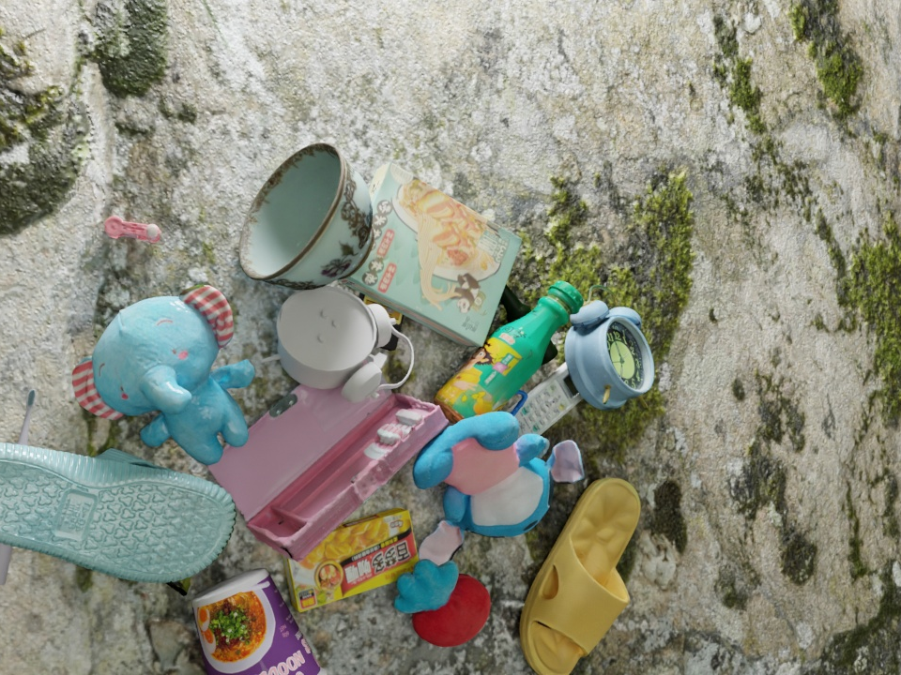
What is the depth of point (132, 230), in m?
0.872
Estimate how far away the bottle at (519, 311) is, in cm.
106.2
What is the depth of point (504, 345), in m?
0.978
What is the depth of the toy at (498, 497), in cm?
96.8
